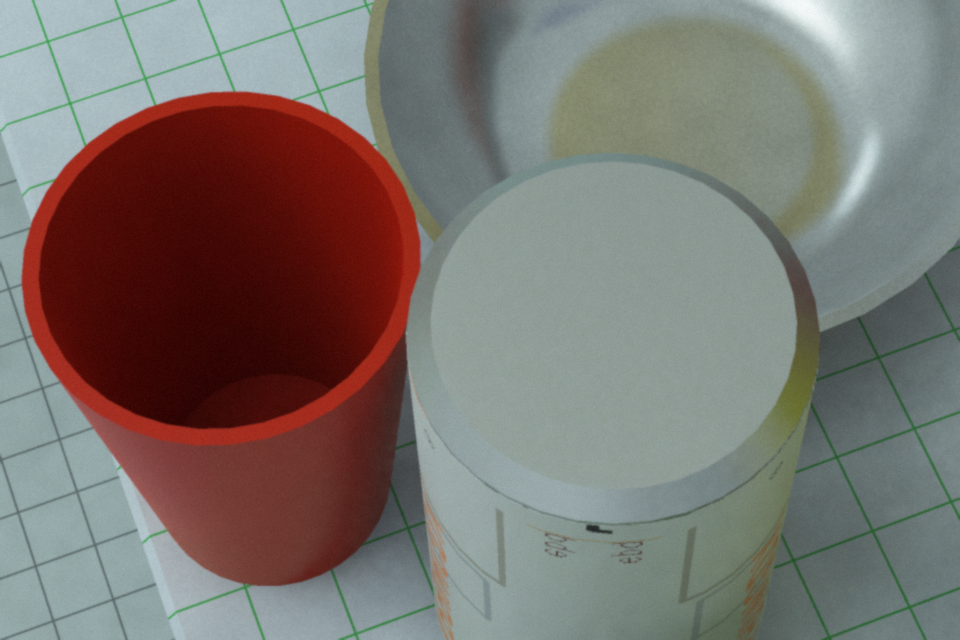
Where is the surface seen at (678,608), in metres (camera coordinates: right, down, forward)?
(0.034, 0.049, 0.432)

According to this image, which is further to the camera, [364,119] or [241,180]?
[364,119]

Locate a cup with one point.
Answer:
(234, 323)

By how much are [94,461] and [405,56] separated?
0.686 meters

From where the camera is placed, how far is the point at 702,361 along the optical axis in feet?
1.311

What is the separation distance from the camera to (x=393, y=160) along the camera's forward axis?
518 millimetres

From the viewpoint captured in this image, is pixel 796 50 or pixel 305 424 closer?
pixel 305 424

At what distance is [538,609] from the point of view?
433mm

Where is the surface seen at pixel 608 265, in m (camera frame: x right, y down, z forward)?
(0.021, -0.009, 0.407)

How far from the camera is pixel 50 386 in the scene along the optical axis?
121.2cm

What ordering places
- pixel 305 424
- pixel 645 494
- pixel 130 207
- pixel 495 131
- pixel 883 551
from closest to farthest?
pixel 645 494 → pixel 305 424 → pixel 130 207 → pixel 883 551 → pixel 495 131

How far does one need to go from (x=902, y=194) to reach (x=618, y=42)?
0.074m

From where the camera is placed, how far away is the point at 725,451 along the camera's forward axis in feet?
1.288

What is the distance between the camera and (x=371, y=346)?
49.7cm

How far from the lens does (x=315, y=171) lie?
0.465 meters

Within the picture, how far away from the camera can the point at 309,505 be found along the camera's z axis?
0.469 metres

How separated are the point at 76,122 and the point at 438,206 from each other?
0.093m

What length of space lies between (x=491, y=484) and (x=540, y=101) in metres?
0.180
